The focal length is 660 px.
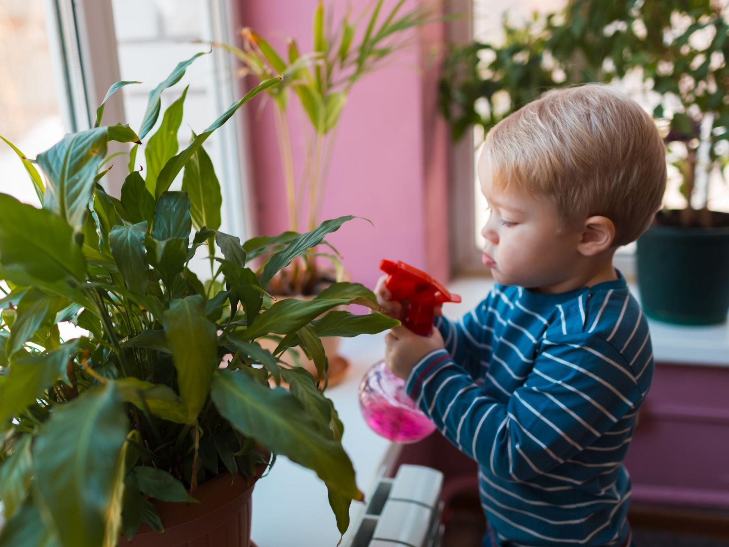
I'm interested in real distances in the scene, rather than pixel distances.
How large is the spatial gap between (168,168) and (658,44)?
124 centimetres

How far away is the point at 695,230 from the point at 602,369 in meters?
0.82

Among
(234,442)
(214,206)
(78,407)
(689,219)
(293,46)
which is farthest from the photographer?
(689,219)

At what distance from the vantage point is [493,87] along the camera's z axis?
1617mm

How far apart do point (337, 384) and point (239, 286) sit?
783 mm

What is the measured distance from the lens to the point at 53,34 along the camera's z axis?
1.07 m

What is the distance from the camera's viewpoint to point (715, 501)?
5.17ft

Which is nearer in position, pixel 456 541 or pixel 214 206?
pixel 214 206

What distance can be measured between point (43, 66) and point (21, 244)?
761mm

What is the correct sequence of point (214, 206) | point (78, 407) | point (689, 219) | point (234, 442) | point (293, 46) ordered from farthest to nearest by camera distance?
1. point (689, 219)
2. point (293, 46)
3. point (214, 206)
4. point (234, 442)
5. point (78, 407)

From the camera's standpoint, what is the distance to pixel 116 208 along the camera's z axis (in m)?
0.68

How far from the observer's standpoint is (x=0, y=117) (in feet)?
3.39

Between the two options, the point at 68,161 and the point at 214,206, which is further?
the point at 214,206

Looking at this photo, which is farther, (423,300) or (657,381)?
(657,381)

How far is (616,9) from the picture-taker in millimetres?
1426

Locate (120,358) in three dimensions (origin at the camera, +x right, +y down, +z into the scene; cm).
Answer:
(-23, 8, 62)

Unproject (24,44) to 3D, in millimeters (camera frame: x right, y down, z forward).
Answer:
(-540, -364, 1054)

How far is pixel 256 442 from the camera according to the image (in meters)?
0.68

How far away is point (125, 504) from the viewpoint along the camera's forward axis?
558mm

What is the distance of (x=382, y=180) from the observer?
63.2 inches

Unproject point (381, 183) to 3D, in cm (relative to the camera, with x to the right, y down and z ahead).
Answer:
(4, -22, 161)

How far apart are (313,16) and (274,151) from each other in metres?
0.33

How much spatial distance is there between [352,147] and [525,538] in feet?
3.24
